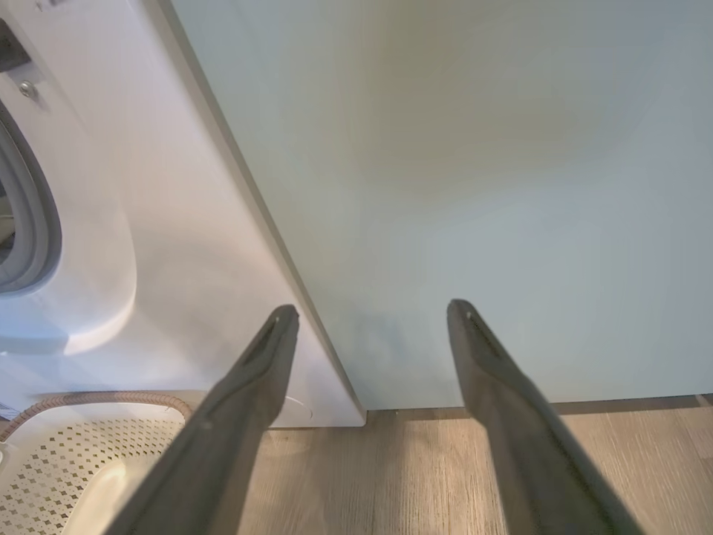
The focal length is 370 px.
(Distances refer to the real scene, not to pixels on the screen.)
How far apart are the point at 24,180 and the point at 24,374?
0.32 meters

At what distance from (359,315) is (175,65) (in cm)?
19.9

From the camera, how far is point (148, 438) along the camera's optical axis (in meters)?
0.48

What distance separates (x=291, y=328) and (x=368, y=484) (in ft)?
1.39

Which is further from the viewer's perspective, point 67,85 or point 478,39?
point 67,85

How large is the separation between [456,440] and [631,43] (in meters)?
0.44

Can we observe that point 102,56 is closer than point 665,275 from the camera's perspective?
Yes

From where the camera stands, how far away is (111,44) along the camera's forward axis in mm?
163

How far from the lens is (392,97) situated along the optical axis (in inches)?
6.70

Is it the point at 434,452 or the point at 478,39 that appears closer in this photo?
the point at 478,39

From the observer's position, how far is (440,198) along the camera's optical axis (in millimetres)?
207

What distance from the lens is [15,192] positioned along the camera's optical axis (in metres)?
0.26

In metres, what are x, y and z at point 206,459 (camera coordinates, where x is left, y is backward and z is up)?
(0.025, -0.062, -0.033)

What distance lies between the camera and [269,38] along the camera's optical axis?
157mm

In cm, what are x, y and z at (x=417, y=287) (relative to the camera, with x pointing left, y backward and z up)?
(-4.5, -26.2, -1.5)

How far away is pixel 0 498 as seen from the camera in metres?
0.42

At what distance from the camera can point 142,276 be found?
0.28 metres

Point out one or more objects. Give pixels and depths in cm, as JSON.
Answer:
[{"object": "washing machine", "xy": [145, 186], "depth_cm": 21.9}, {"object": "basket", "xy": [33, 461], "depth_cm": 46.0}, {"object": "pale green cabinet", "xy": [531, 186], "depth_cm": 19.7}]
